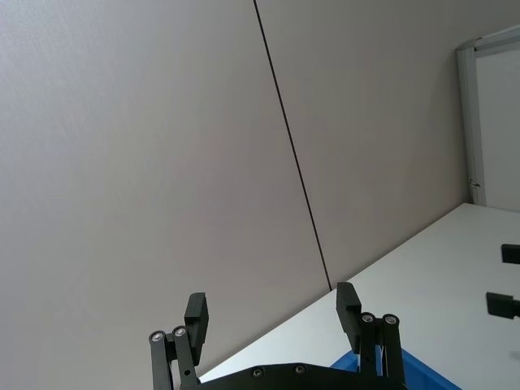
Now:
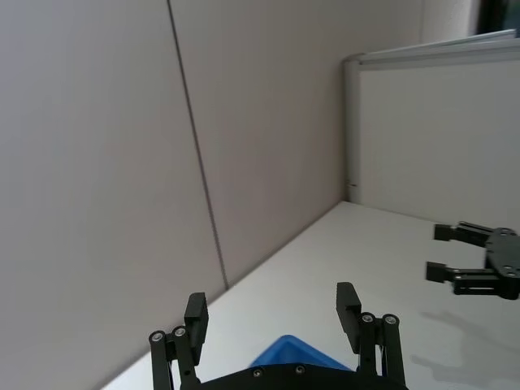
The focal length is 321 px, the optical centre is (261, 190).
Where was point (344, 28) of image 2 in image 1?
[453, 15]
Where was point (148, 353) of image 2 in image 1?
[258, 339]
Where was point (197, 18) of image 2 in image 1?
[287, 45]
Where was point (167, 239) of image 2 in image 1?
[271, 241]
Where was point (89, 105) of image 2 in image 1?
[204, 134]
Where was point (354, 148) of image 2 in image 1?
[474, 144]
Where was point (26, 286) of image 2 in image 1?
[166, 274]
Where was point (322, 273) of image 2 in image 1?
[430, 280]
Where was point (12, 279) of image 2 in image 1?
[157, 268]
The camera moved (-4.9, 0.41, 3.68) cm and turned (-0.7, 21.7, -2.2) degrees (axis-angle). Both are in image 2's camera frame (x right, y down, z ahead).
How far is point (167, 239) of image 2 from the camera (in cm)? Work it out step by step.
Match in image 1: (271, 241)
Lens distortion: small
Without the rotation = (271, 241) rotated by (0.7, -21.7, 2.2) degrees = (143, 238)
Parallax in x = 143 − 167 = -24 px
Pixels from centre = 143 − 261 = -118 px
Depth = (focal length × move right − pixels from centre × move ahead) ÷ parallax = (321 × (-4.9) − (-118) × 3.68) ÷ (-24) = (-1572.9 − (-434.24)) ÷ (-24) = -1138.66 ÷ (-24) = 47.4 cm
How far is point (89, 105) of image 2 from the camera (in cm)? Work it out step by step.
Match in image 1: (204, 134)
Lens distortion: small
Without the rotation = (204, 134) rotated by (0.7, -21.7, 2.2) degrees = (65, 116)
Parallax in x = 65 − 89 = -24 px
Pixels from centre = 65 − 261 = -196 px
Depth = (focal length × move right − pixels from centre × move ahead) ÷ parallax = (321 × (-4.9) − (-196) × 3.68) ÷ (-24) = (-1572.9 − (-721.28)) ÷ (-24) = -851.62 ÷ (-24) = 35.5 cm
